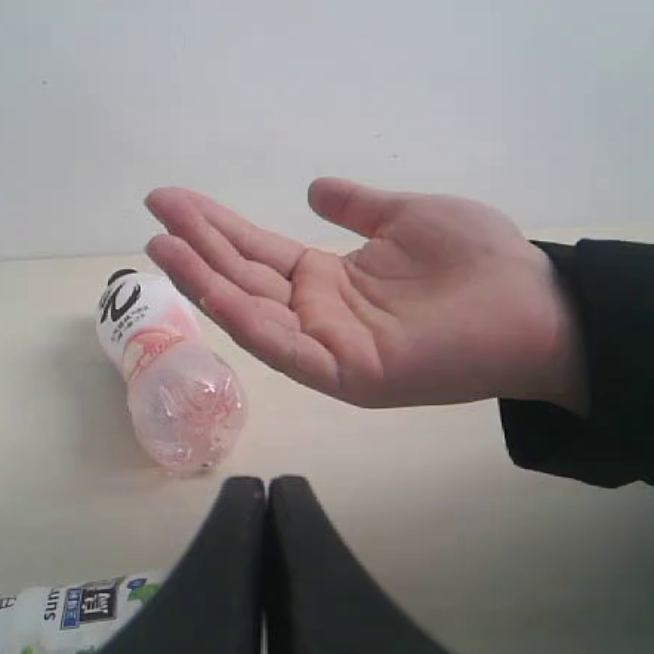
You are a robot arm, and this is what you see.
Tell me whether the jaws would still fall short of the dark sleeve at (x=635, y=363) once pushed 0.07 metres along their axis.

Yes

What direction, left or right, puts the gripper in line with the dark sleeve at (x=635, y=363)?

right

